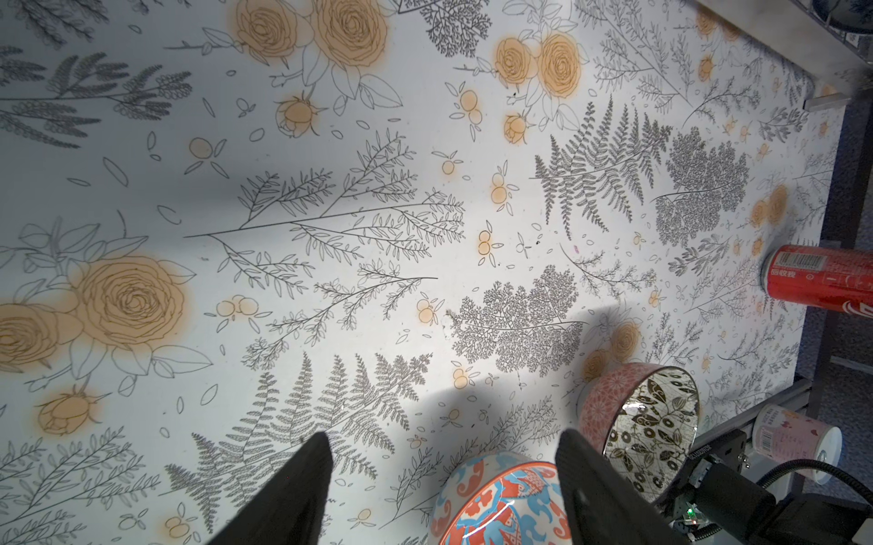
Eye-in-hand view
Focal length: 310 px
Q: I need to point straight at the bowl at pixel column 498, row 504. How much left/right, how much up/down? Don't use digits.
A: Five centimetres to the right, nineteen centimetres down
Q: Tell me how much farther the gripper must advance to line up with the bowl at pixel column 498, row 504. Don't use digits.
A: Eight centimetres
